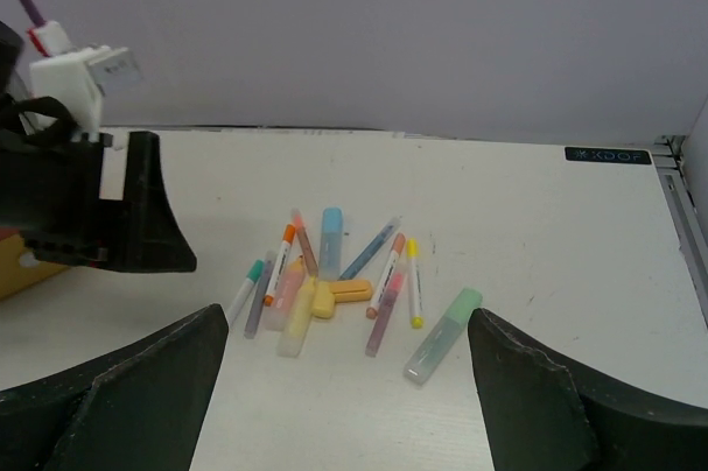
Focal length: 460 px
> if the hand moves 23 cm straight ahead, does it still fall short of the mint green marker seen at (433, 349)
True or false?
False.
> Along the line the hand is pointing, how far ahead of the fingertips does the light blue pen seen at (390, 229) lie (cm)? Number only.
31.8
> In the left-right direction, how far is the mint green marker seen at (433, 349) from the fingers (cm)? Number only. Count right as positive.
+7.2
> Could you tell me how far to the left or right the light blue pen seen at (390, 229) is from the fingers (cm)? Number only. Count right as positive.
+3.5
